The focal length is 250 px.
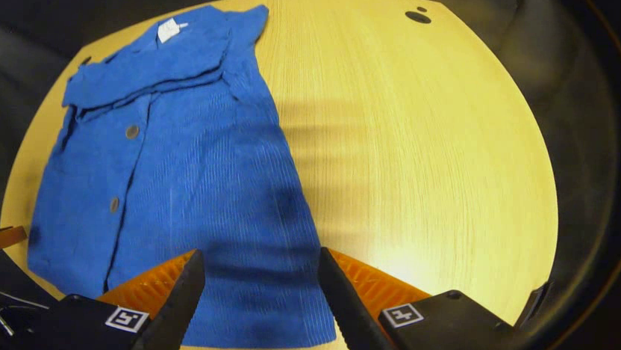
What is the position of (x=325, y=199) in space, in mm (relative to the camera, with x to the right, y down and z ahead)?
(14, 26, 223)

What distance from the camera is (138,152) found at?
22.5cm

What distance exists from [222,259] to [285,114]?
18.7 cm

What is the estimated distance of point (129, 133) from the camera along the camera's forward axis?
23.4 cm

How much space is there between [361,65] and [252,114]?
0.572 feet

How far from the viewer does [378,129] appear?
25.3 centimetres

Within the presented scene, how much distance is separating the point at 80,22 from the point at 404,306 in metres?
0.946

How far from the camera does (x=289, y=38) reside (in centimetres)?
32.6

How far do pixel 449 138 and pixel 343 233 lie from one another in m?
0.177

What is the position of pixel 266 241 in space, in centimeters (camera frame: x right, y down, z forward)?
(-3.6, 6.5, 19.5)

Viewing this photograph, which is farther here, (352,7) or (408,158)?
(352,7)

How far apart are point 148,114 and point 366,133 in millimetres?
276

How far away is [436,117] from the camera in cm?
26.0

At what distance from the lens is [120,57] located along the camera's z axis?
34.3cm

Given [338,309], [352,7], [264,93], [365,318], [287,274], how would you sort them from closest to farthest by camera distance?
[365,318] < [338,309] < [287,274] < [264,93] < [352,7]

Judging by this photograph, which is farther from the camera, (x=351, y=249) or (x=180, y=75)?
(x=180, y=75)

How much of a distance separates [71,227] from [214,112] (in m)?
0.253

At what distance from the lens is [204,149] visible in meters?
0.228

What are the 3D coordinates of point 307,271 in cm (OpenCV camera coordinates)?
(0.1, 9.2, 18.7)

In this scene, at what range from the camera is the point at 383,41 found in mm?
322

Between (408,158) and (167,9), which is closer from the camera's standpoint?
(408,158)

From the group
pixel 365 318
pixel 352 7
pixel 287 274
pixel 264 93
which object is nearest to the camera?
pixel 365 318

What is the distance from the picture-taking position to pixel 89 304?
0.049m
